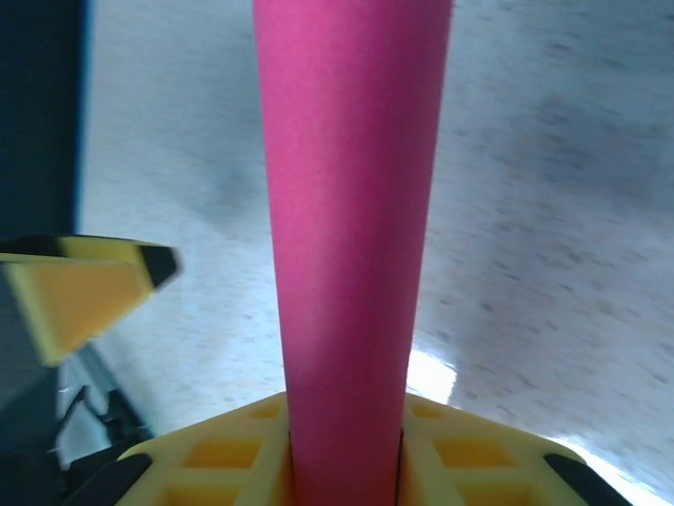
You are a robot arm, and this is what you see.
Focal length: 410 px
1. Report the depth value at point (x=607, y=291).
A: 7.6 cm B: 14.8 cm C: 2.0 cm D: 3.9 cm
B
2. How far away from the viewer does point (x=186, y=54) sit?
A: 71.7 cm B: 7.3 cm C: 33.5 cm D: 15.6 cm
C
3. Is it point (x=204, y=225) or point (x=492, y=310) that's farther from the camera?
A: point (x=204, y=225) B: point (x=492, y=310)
A
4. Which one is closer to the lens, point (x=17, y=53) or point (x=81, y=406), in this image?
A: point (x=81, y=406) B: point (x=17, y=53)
B
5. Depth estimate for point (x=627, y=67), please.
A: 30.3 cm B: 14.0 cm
B
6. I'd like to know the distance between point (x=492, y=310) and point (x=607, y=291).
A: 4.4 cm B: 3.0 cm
A
